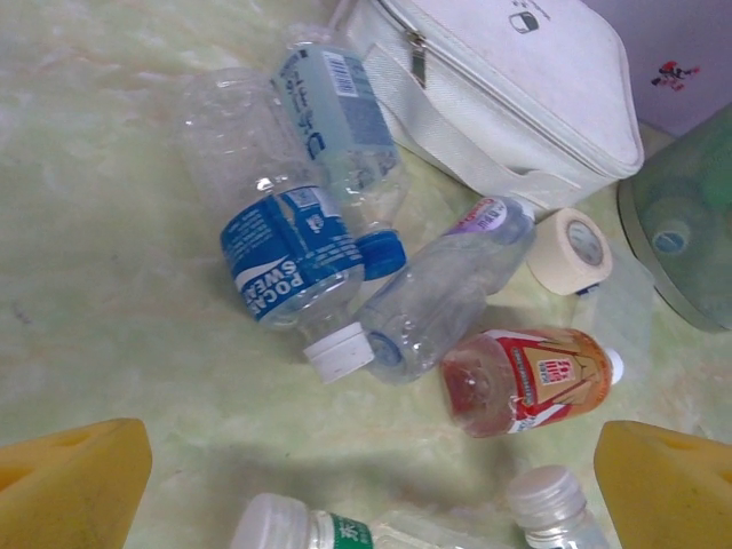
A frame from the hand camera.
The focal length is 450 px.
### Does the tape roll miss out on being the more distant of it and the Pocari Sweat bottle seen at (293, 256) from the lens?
No.

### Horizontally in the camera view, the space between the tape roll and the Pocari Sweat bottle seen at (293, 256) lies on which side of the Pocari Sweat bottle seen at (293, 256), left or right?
Right.

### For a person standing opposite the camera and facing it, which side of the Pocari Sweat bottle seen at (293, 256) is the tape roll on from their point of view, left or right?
Left.

